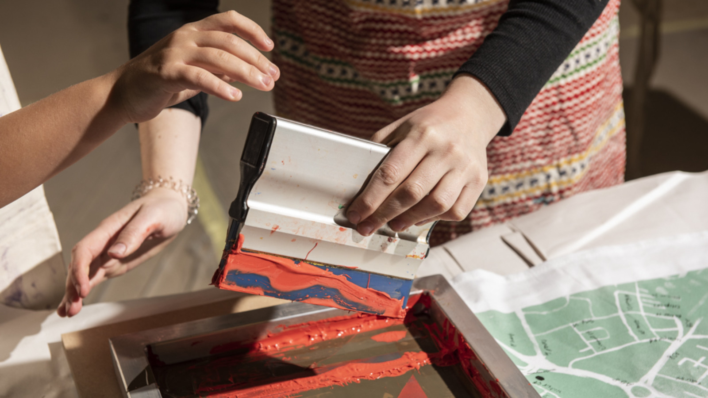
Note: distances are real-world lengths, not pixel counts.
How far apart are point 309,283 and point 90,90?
24cm

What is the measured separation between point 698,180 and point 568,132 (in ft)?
0.66

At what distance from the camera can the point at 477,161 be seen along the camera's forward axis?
1.59 ft

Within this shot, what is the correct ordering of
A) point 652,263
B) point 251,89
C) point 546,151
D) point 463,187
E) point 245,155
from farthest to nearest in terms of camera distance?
point 251,89 > point 546,151 > point 652,263 > point 463,187 > point 245,155

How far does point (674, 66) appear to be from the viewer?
2465 mm

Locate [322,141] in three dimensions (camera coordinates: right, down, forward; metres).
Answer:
(-0.02, -0.05, 0.41)

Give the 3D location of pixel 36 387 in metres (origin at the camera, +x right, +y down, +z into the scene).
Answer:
(-0.32, 0.19, 0.51)

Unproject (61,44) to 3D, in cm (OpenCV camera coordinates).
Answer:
(-88, -46, 154)

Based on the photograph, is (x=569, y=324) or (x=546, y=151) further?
(x=546, y=151)

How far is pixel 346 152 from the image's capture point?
1.38 ft

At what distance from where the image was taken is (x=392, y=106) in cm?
74

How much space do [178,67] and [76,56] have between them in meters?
1.45

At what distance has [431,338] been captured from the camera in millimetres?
537

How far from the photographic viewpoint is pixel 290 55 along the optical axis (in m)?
0.79

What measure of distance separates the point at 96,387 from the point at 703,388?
0.58 metres

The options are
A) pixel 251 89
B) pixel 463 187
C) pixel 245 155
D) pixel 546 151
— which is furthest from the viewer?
pixel 251 89

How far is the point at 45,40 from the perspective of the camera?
1496mm

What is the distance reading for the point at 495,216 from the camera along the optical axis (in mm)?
801

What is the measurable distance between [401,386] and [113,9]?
161cm

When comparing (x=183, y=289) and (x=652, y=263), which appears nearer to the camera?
(x=652, y=263)

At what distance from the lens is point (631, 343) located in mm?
534

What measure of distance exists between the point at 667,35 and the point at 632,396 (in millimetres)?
2749

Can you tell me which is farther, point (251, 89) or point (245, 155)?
point (251, 89)
